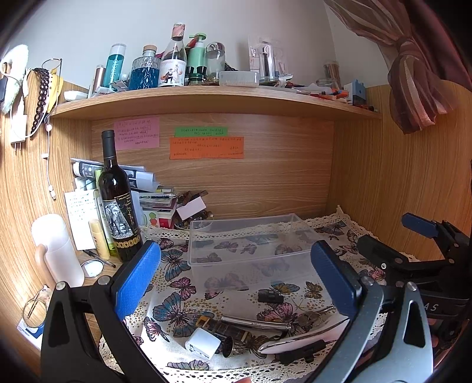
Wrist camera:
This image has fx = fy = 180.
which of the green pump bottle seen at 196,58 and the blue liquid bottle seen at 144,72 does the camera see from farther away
the green pump bottle
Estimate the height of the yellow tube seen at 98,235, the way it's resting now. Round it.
approx. 8 centimeters
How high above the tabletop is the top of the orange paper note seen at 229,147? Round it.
approx. 23 centimeters
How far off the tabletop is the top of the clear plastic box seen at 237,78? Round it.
approx. 35 centimeters
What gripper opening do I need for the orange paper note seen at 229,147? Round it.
approx. 6 centimeters
